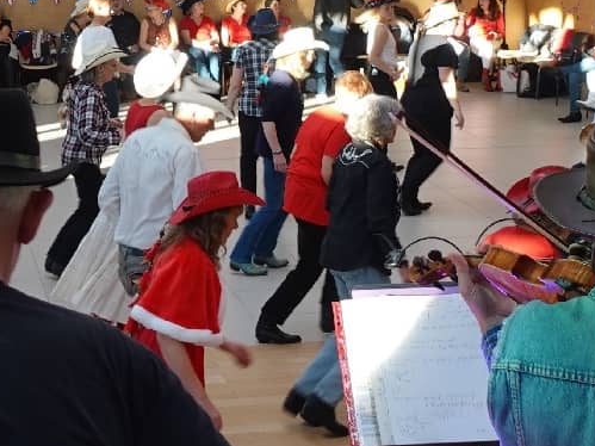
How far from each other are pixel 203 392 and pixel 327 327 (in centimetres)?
339

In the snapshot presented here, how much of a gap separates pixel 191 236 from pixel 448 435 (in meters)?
1.29

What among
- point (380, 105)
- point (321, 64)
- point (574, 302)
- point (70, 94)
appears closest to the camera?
point (574, 302)

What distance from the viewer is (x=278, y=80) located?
31.1 feet

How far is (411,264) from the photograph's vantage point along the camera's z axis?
5595 mm

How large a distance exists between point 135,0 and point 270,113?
8973mm

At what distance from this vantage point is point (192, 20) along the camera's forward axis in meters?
17.4

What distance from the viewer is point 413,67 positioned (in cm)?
1089

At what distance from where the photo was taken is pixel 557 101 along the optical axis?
16.6 m

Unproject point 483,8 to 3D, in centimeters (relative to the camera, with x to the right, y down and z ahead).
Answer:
(205, -236, 1779)

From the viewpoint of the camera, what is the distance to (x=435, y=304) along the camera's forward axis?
4.08m

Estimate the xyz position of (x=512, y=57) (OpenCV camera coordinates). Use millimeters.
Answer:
(2242, -1725, 16884)

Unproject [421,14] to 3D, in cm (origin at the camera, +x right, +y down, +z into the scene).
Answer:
(142, -238, 1849)

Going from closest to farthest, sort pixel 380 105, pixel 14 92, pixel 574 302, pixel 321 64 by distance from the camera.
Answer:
1. pixel 14 92
2. pixel 574 302
3. pixel 380 105
4. pixel 321 64

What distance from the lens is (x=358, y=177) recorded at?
22.2ft

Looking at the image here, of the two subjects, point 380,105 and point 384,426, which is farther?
point 380,105

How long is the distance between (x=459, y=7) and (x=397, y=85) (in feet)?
6.50

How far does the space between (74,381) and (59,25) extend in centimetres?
1650

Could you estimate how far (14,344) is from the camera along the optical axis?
5.78 ft

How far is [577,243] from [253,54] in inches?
228

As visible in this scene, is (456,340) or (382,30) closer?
(456,340)

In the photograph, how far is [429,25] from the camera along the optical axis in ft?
35.4

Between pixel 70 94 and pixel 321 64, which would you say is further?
pixel 321 64
